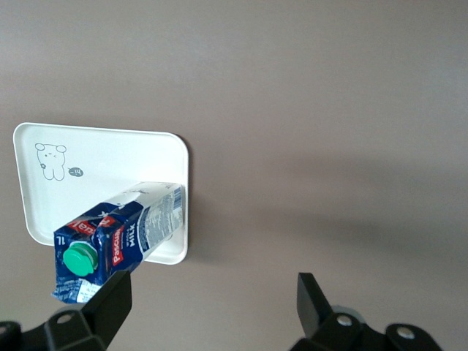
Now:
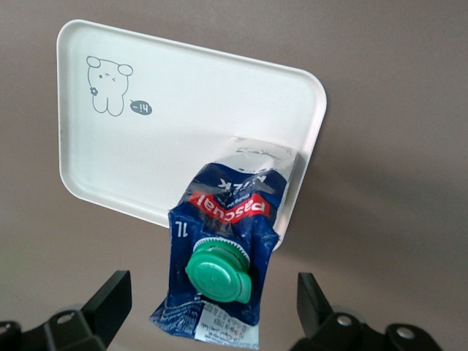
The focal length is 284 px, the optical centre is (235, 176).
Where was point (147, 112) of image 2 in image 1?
[80, 174]
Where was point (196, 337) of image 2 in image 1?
[77, 301]
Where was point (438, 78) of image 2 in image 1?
[251, 124]
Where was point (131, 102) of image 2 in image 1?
[69, 169]
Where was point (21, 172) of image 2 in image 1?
out of view
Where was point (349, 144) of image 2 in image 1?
[212, 174]
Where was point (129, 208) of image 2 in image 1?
hidden
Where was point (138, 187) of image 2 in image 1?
hidden
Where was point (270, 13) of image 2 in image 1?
[142, 100]
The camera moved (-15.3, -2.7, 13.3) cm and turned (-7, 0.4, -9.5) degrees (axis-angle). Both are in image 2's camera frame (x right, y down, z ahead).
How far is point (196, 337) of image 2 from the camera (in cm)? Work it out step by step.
In image 1: (77, 301)
Lens distortion: small
With the camera's turn undone = (77, 301) rotated by (7, -0.4, 9.5) degrees = (66, 236)
Parallax in x = 66 - 196 = -130 px
Pixels from centre = 66 - 235 = -169 px
Depth = (focal length * move right - pixels from centre * move ahead) / parallax = (284 * (-15.3) - (-169) * 13.3) / (-130) = (-4345.2 - (-2247.7)) / (-130) = -2097.5 / (-130) = 16.1 cm
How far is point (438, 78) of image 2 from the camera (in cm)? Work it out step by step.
In image 1: (251, 124)
Lens distortion: small
With the camera's turn undone = (251, 124) rotated by (7, -0.4, 9.5) degrees = (261, 91)
Parallax in x = 261 - 438 = -177 px
Pixels from centre = 261 - 235 = 26 px
Depth = (focal length * move right - pixels from centre * move ahead) / parallax = (284 * (-15.3) - 26 * 13.3) / (-177) = (-4345.2 - 345.8) / (-177) = -4691 / (-177) = 26.5 cm
